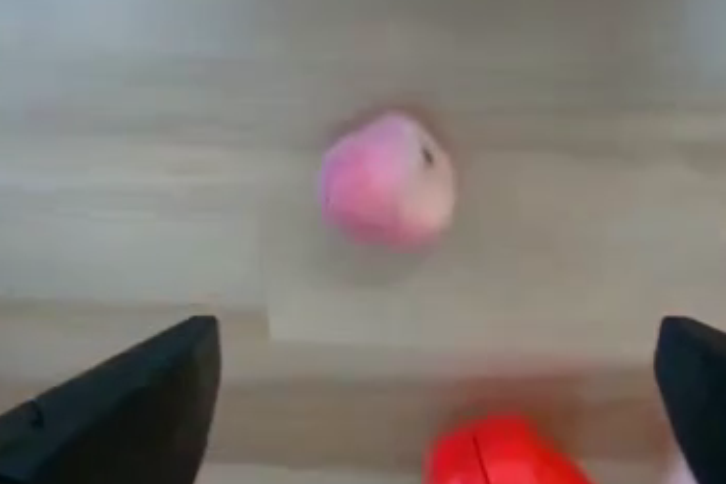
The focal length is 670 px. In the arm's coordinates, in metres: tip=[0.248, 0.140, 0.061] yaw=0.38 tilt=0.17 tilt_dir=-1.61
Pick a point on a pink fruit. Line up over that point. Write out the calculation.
Pink fruit: pixel (384, 177)
Going straight down, the gripper lands at: (453, 183)
Gap right in the picture ~ -0.016 m
Gap up in the picture ~ 0.005 m
Picture right, in the arm's axes = (cos(yaw), sin(yaw)) = (cos(0.38), sin(0.38)) = (0.929, 0.371)
Picture up, in the arm's axes = (-sin(yaw), cos(yaw)) = (-0.371, 0.929)
Move = gap right * picture right + gap up * picture up = -0.016 * (0.929, 0.371) + 0.005 * (-0.371, 0.929) = (-0.017, -0.001) m
Target = tip + move = (0.248, 0.140) + (-0.017, -0.001) = (0.231, 0.139) m
Length of the move = sqrt((-0.017)**2 + (-0.001)**2) = 0.017 m
Lined up to begin with (within 0.02 m)? 0.017 < 0.02, so yes
